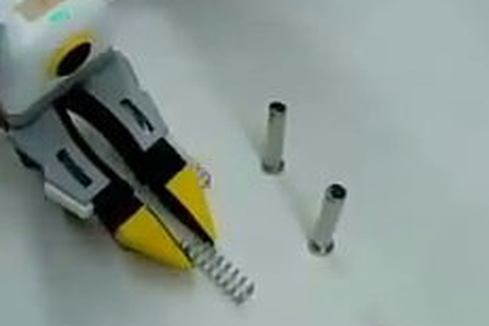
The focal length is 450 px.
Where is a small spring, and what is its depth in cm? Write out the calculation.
Pixel: (208, 259)
Opposite edges: (192, 244), (249, 297)
Span in the image = sqrt((249 - 192)^2 + (297 - 244)^2) = 78 px
Actual span: about 4.9 cm
Depth = focal length * actual span / span in the image = 450 * 4.9 / 78 = 28.3 cm
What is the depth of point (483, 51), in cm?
45.2
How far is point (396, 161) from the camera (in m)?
0.340
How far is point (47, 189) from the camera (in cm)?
23.0
